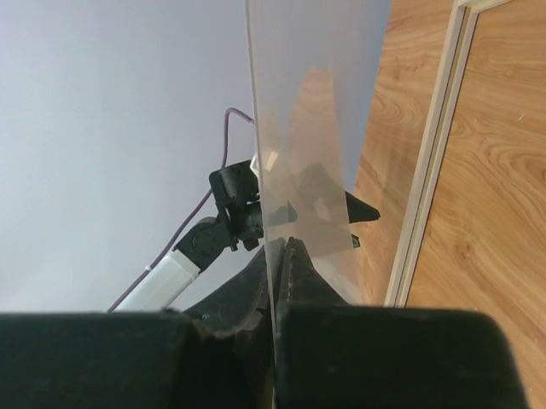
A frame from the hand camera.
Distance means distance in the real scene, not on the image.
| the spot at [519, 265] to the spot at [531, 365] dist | 2.9 inches |
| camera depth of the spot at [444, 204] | 15.7 inches |
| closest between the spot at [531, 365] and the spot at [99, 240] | The spot at [531, 365] |
